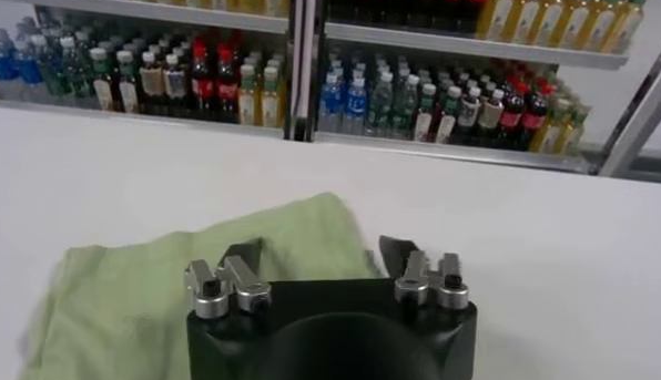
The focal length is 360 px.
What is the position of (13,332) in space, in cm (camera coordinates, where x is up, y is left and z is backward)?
(-6.1, 13.6, -15.6)

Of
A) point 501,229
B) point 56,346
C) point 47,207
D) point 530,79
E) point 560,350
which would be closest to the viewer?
point 56,346

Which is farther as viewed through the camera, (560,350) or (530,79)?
(530,79)

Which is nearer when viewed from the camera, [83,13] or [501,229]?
[501,229]

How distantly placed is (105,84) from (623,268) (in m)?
1.261

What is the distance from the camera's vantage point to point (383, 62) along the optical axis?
45.72 inches

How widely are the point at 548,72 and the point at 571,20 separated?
1.071ft

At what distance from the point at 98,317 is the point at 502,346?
193 mm

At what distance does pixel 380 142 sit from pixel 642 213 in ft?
2.880

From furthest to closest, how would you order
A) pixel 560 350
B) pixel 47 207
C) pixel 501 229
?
pixel 501 229 → pixel 47 207 → pixel 560 350

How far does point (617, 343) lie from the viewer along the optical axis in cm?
18.8

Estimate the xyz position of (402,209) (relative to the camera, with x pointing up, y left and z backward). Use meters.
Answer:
(-0.014, -0.050, -0.253)

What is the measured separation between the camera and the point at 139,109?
3.671 feet

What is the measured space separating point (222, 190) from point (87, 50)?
1.094m

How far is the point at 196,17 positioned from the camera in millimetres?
964

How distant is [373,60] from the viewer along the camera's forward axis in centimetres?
121.9

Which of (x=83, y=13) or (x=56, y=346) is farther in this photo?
(x=83, y=13)

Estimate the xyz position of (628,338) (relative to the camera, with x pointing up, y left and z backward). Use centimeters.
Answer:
(-7.9, -15.9, -19.2)

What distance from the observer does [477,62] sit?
1237 mm

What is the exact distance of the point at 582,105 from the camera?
1.092m

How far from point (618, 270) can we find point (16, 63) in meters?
1.404

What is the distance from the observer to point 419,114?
1117 millimetres

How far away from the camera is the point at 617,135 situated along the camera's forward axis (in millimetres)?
1019
